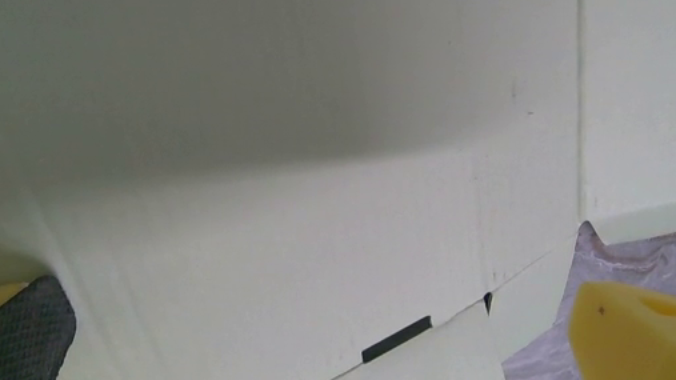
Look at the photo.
required vertical TCP shift to the card at pixel <271, 60>, wrist frame: up: 0.04 metres
the card at pixel <271, 60> along-axis offset from the jaw tips: 0.03 metres
